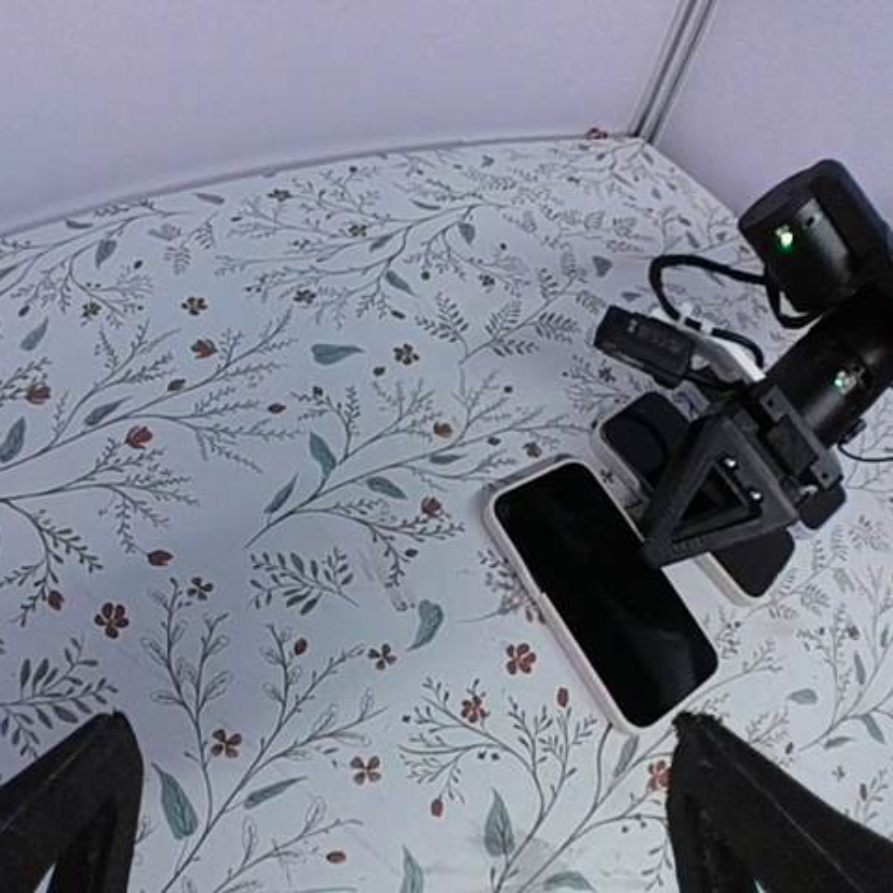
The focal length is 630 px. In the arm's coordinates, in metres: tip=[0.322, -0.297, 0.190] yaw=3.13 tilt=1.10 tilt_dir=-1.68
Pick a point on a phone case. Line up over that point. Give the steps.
Phone case: pixel (540, 469)
Going straight down, the gripper lands at: (319, 813)
Gap right in the image ≈ 0.117 m
Gap up in the image ≈ 0.188 m
Image right, in the arm's axes = (cos(yaw), sin(yaw)) = (cos(3.13), sin(3.13)) = (-1.000, 0.012)
Image up, in the arm's axes = (-sin(yaw), cos(yaw)) = (-0.012, -1.000)
Move = gap right × image right + gap up × image up = 0.117 × (-1.000, 0.012) + 0.188 × (-0.012, -1.000) = (-0.119, -0.187) m
Target = tip + move = (0.322, -0.297) + (-0.119, -0.187) = (0.203, -0.484) m
Distance to move = √((-0.119)² + (-0.187)²) = 0.222 m
Lined up already (within 0.02 m)? 0.222 ≥ 0.02, so no
